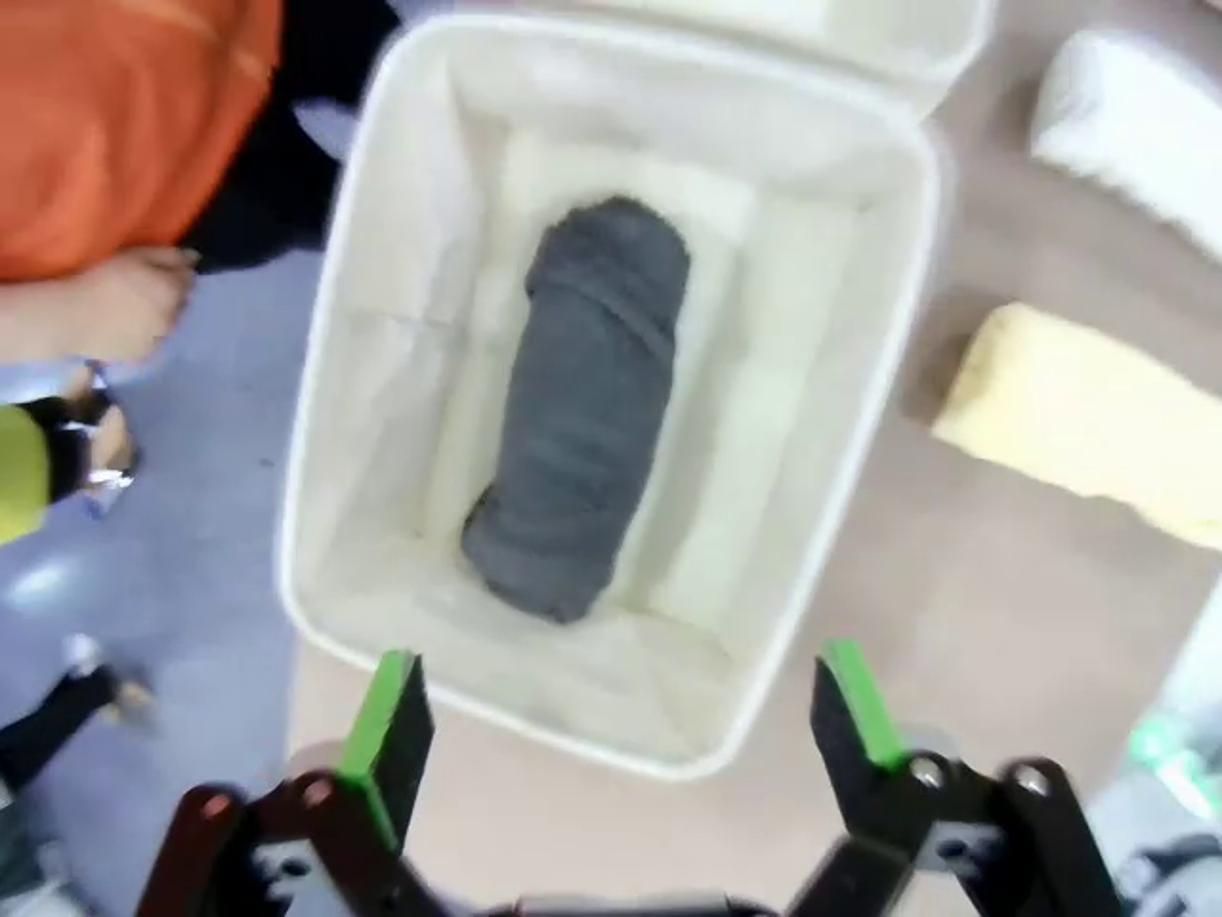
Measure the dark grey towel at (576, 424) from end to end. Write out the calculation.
Real size ≈ 21.1 cm
Endpoints: (529, 612), (632, 201)
Size in pixels = √((632 − 529)² + (612 − 201)²) = 424 px
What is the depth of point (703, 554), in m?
0.392
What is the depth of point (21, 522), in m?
1.153
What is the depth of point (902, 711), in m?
0.394
